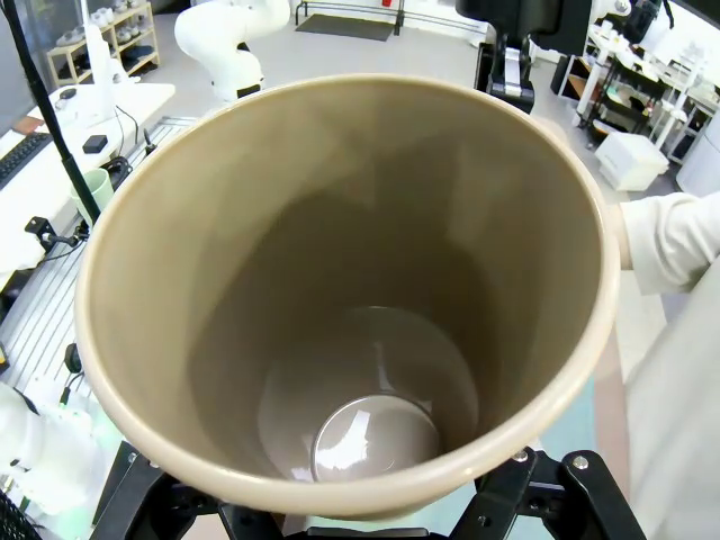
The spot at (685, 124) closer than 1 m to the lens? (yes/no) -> No.
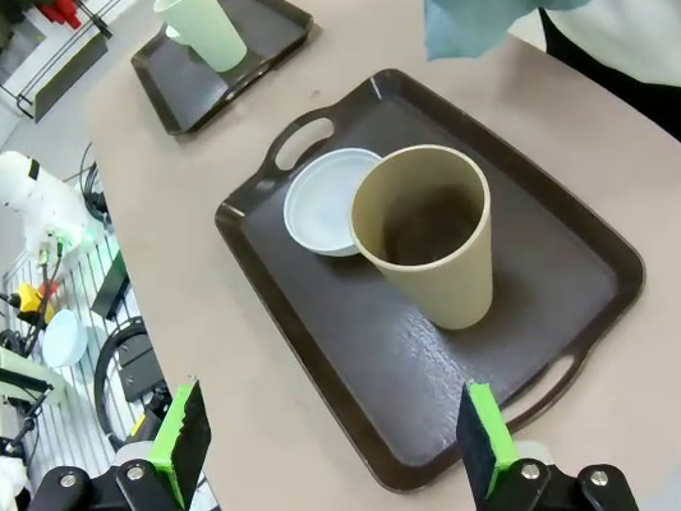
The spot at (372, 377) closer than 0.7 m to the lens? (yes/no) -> Yes.
